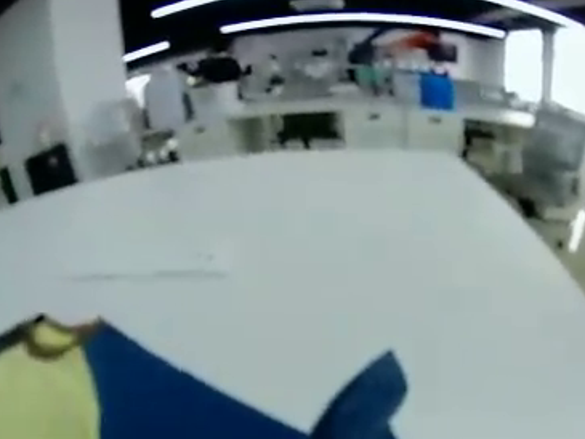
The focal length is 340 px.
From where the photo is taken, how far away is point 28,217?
86.8 cm

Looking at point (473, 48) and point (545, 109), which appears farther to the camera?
point (473, 48)

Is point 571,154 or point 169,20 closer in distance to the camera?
point 571,154

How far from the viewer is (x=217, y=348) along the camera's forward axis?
11.33 inches

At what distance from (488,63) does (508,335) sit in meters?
7.25

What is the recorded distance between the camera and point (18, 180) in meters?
2.42

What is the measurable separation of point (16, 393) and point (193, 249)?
0.31 meters

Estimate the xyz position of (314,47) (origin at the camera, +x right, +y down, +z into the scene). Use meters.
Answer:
(0.403, -3.341, 5.834)

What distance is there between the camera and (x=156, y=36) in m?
4.93

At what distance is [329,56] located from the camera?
587.4 centimetres

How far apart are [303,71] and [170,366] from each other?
6.15 meters

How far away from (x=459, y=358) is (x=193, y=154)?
92.47 inches

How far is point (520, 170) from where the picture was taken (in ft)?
6.47

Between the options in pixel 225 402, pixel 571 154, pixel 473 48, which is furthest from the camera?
pixel 473 48

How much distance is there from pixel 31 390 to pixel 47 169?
103.82 inches

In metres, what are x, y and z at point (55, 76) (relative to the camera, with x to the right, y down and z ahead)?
(-1.886, -1.300, 2.070)

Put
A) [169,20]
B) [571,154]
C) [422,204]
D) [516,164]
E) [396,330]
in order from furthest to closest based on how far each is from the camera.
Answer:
[169,20]
[516,164]
[571,154]
[422,204]
[396,330]

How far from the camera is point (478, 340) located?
259 mm

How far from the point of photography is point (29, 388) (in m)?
0.24

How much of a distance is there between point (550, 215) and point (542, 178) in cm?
56.4

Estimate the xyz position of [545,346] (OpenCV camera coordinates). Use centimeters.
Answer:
(24.2, 10.6, 23.5)

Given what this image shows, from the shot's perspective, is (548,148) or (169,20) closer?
(548,148)

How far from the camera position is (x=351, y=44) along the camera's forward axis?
577.7 centimetres
